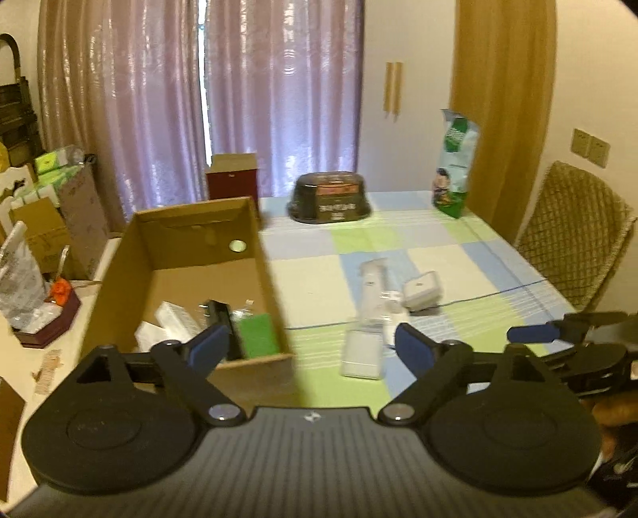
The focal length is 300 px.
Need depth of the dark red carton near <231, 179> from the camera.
56.3 centimeters

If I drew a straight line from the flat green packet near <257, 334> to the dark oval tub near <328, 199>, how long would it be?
45.1 centimeters

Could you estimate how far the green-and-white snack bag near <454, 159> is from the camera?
66.5 centimeters

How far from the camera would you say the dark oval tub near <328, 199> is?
66.4 centimeters

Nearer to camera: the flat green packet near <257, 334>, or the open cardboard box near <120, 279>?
The flat green packet

